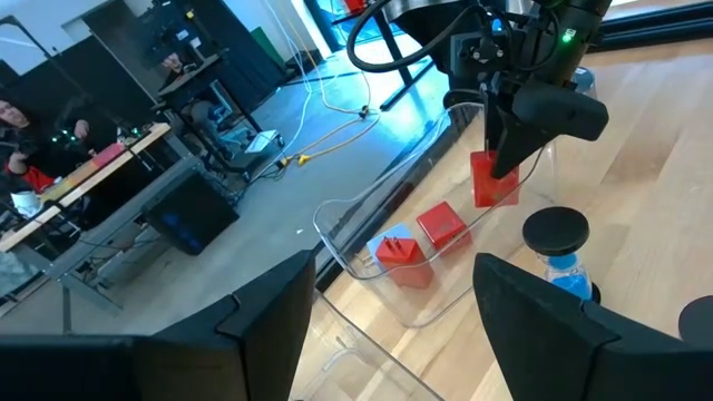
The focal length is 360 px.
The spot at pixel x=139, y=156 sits 2.558 m from the camera.
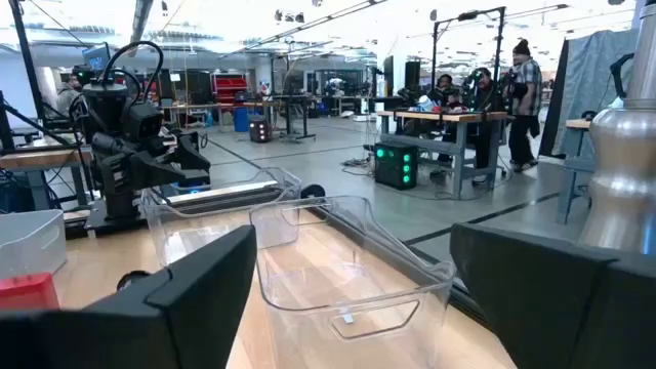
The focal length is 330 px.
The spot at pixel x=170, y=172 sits 0.511 m from the camera.
